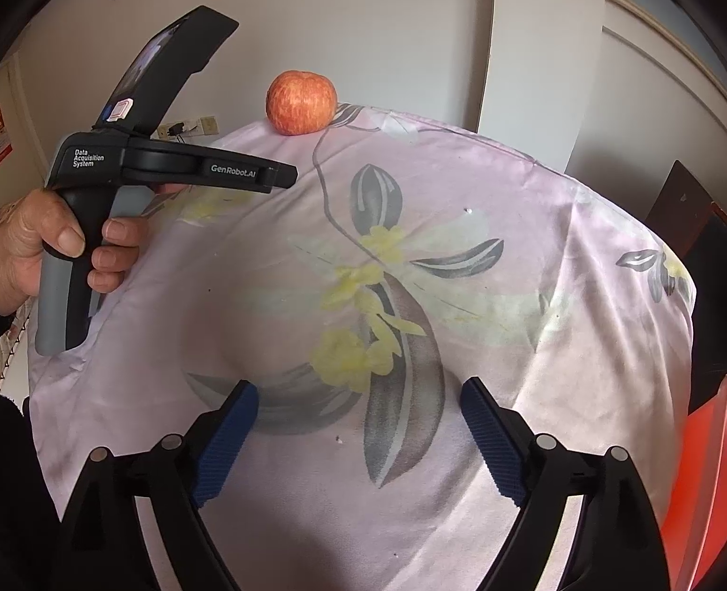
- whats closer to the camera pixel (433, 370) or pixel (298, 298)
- pixel (433, 370)
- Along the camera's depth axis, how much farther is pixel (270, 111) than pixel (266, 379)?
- 13.2 cm
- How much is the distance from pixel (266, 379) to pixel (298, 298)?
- 4.7 cm
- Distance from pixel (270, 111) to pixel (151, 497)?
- 32.7 cm
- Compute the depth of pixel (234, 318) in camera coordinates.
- 14.2 cm
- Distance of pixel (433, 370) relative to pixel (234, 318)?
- 10.3 cm
